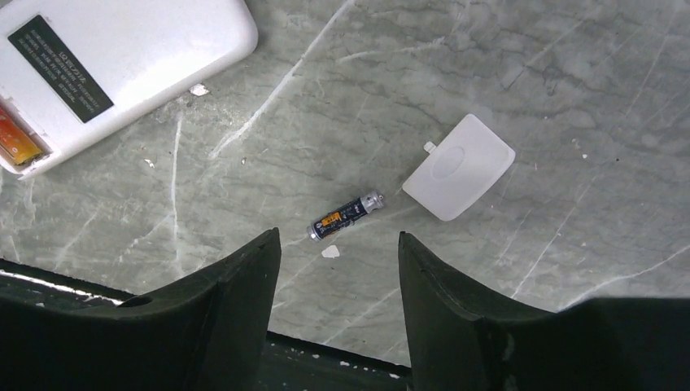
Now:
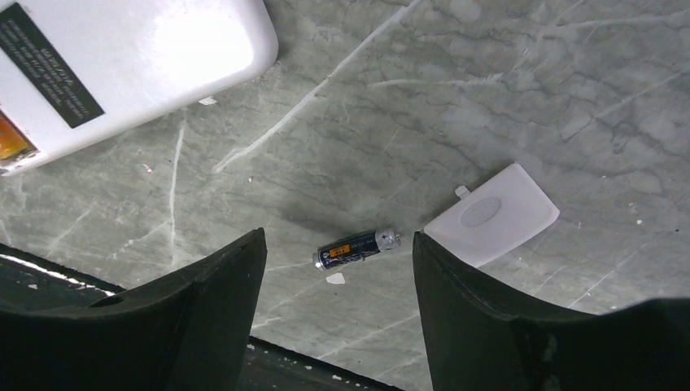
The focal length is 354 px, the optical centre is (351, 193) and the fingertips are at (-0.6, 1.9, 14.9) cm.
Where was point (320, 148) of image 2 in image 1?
[303, 123]
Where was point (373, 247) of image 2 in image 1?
[360, 210]
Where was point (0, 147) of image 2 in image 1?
[17, 153]
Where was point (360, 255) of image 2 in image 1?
[350, 219]
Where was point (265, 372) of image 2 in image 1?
[273, 368]
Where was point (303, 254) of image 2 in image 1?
[298, 230]
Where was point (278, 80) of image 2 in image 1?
[260, 65]
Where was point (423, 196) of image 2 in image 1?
[397, 156]
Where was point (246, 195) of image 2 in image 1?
[240, 177]
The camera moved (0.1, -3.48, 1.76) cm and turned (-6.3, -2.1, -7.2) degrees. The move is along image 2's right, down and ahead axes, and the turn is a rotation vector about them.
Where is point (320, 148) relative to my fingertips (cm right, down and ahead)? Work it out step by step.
In image 1: (303, 123)
Lens distortion: small
With the camera's turn undone = (303, 123) rotated by (6.3, 2.1, 7.2) degrees = (327, 77)
Parallax in y = 77 - 148 = -71 px
Pixels from centre = 77 - 193 = -116 px
Depth = (focal length · move down - pixels from centre · move ahead) / parallax = (354 · (-3.48) - (-116) · 1.76) / (-71) = (-1231.92 - (-204.16)) / (-71) = -1027.76 / (-71) = 14.5 cm
Right of the camera = (x - centre x) · depth / focal length = (320 - 351) · 14.5 / 354 = -1.3 cm
Down from the camera = (y - centre y) · depth / focal length = (148 - 193) · 14.5 / 354 = -1.8 cm
Offset = (right, down, depth) - fingertips = (-1.3, -1.8, 14.5) - (-0.6, 1.9, 14.9) = (-0.7, -3.7, -0.4) cm
Between the fingers? no
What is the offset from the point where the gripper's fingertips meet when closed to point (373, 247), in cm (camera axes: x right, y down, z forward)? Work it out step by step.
In image 1: (360, 210)
Lens distortion: small
With the camera's turn undone = (360, 210) rotated by (6.3, 2.1, 7.2) degrees = (373, 173)
Parallax in y = 173 - 247 = -74 px
Pixels from centre = 173 - 193 = -20 px
Depth = (focal length · move down - pixels from centre · move ahead) / parallax = (354 · (-3.48) - (-20) · 1.76) / (-74) = (-1231.92 - (-35.2)) / (-74) = -1196.72 / (-74) = 16.2 cm
Right of the camera = (x - centre x) · depth / focal length = (373 - 351) · 16.2 / 354 = 1.0 cm
Down from the camera = (y - centre y) · depth / focal length = (247 - 193) · 16.2 / 354 = 2.5 cm
Offset = (right, down, depth) - fingertips = (1.0, 2.5, 16.2) - (-0.6, 1.9, 14.9) = (1.6, 0.6, 1.3) cm
Between the fingers? maybe
